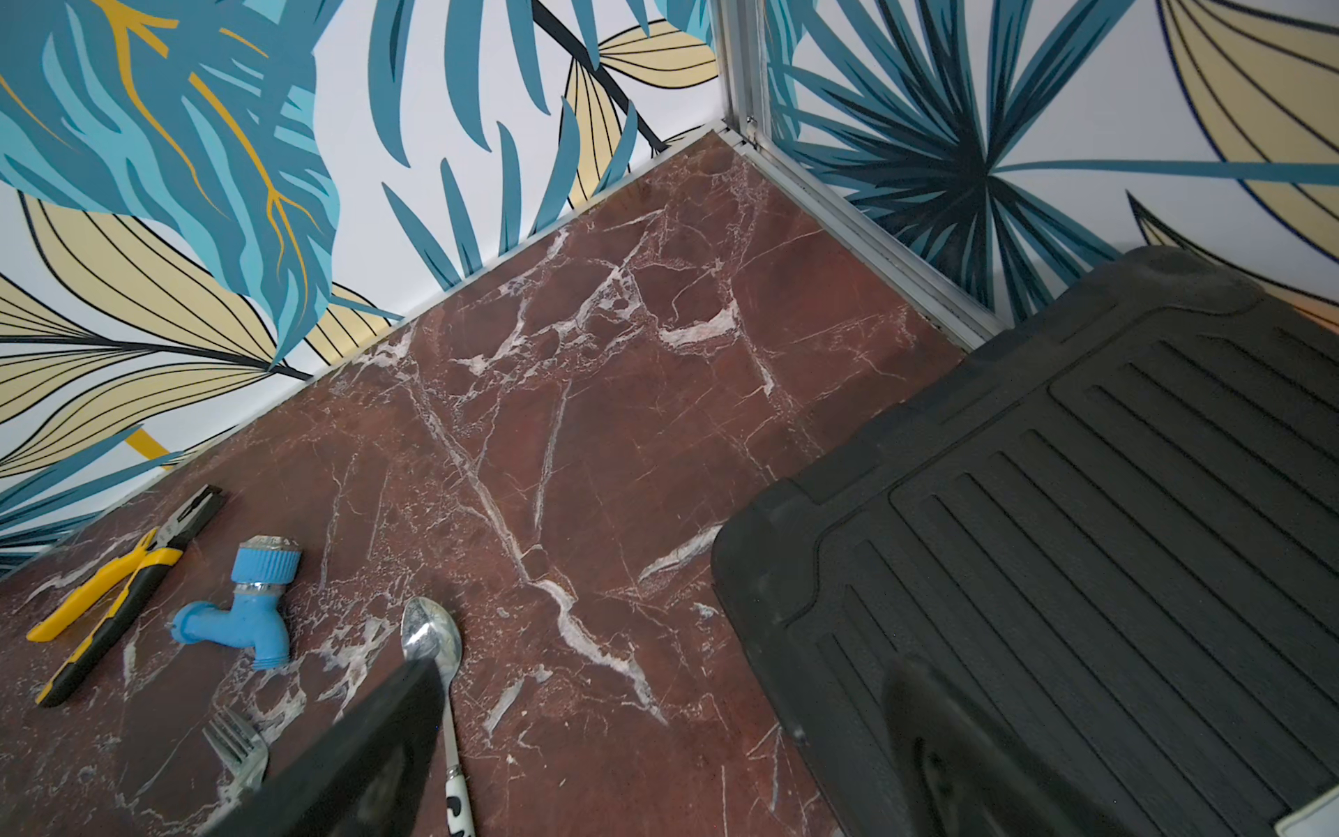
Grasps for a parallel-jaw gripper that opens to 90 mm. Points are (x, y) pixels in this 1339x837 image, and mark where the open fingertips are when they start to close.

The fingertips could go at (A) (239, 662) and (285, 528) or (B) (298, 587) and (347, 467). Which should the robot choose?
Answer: A

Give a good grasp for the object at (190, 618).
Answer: [[232, 661], [292, 527]]

